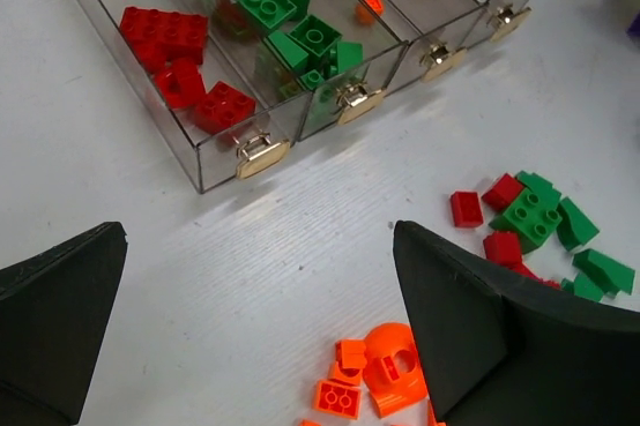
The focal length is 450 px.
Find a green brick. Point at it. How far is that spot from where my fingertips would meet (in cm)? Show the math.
Where the fingertips would meet: pixel (255, 231), depth ≈ 14.9 cm
Green brick: pixel (528, 216), depth ≈ 30.1 cm
Ahead = object depth − fingertip depth = 30.1 − 14.9 = 15.2 cm
Right of the fingertips ≈ 17.7 cm
Down from the fingertips ≈ 0.7 cm
Straight-line distance = √(ahead² + right² + down²) = √(15.2² + 17.7² + 0.7²) = 23.3 cm
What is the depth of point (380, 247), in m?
0.303
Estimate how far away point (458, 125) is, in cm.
35.5
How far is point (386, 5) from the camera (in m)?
0.404
